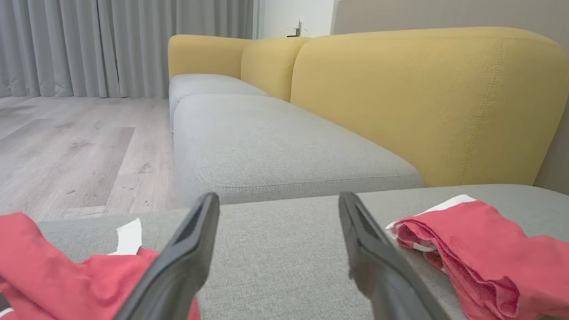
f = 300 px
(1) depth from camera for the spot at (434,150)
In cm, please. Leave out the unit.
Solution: 76.0
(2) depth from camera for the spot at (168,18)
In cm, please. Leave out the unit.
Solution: 316.5
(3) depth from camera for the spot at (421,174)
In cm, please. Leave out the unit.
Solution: 79.5
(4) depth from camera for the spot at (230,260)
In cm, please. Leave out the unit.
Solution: 28.3
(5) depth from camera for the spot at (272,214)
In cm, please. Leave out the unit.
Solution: 37.6
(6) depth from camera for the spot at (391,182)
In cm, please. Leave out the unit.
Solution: 68.8
